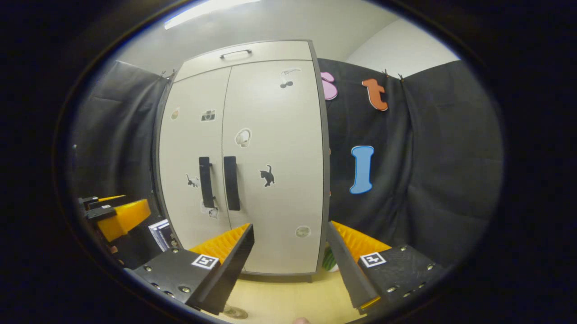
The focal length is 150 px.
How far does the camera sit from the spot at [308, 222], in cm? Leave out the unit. 35.1
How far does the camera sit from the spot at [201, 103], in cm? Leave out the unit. 32.2
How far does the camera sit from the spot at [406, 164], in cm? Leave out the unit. 70.4
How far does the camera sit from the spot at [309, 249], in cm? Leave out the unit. 35.9
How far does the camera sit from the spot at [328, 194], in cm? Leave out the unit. 34.4
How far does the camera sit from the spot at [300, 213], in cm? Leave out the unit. 34.9
